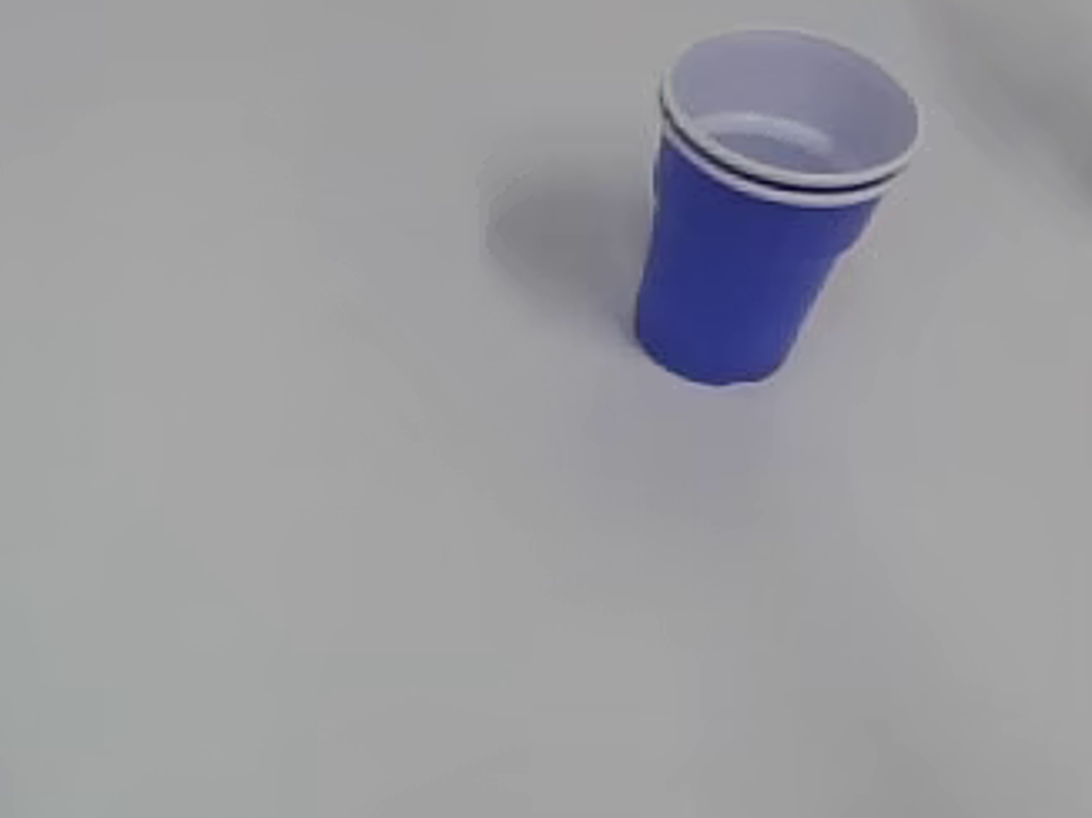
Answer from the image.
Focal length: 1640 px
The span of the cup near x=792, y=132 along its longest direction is 11 cm.
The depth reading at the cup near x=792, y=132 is 51 cm.
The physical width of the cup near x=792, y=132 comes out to 6 cm.
